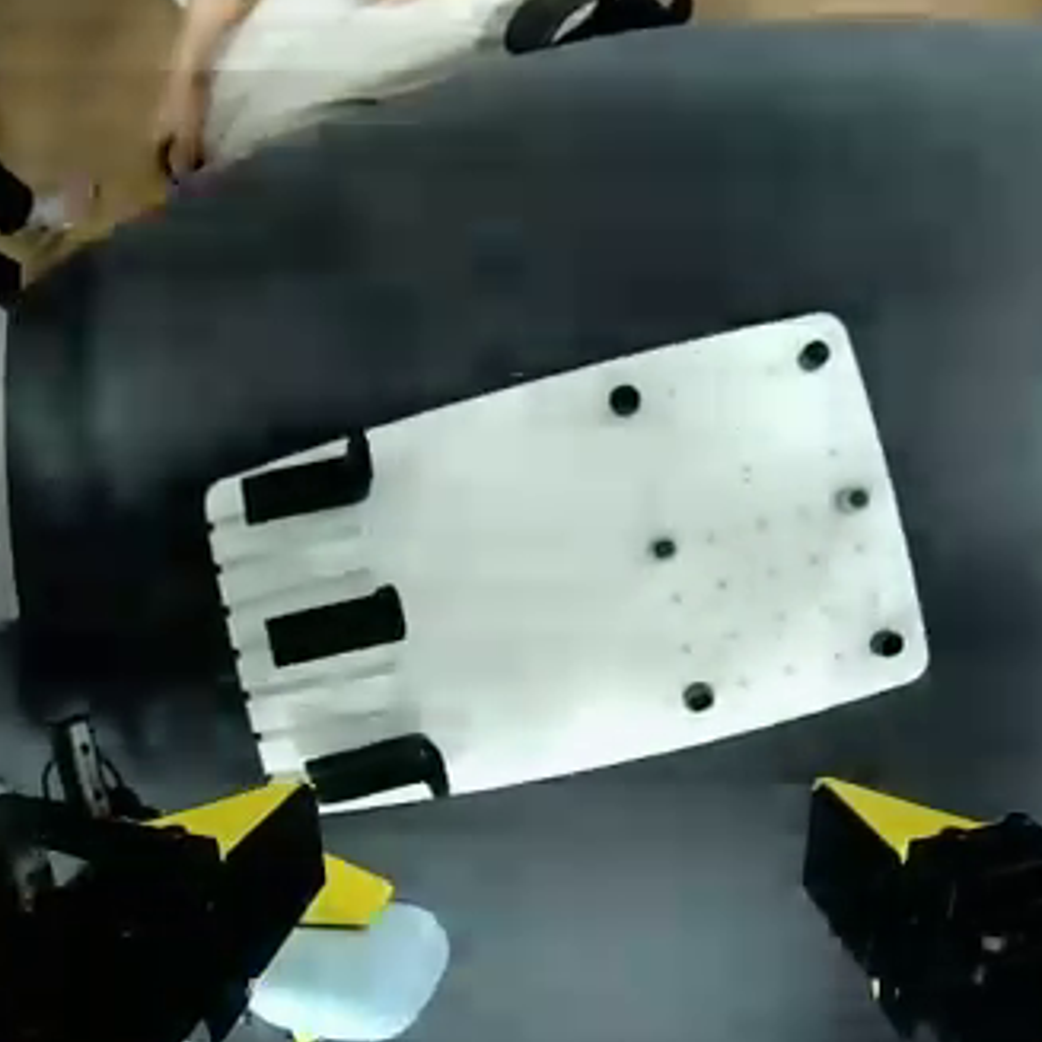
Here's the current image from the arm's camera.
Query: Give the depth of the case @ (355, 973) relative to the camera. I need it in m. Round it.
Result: Roughly 0.13 m.
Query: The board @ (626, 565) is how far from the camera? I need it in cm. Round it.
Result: Roughly 27 cm.
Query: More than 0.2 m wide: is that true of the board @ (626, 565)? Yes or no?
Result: No.
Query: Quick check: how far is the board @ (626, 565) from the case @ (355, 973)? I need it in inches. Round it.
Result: Roughly 7 in.
